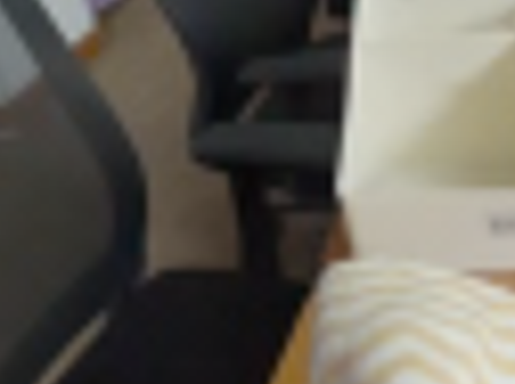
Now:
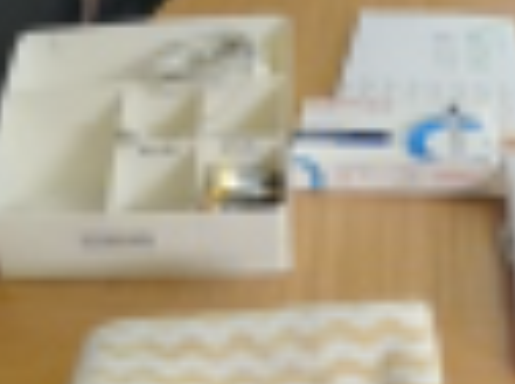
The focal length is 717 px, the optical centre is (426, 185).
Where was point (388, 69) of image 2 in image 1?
out of view
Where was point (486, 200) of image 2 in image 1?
out of view
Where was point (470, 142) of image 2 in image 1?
out of view
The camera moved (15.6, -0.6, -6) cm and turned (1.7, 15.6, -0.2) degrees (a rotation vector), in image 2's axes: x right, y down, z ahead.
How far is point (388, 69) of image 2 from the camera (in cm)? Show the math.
Match in image 1: out of view, so can't triangulate
Depth by eye ≈ 69.7 cm
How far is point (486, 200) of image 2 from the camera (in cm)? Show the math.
Match in image 1: out of view, so can't triangulate
Depth by eye ≈ 54.9 cm
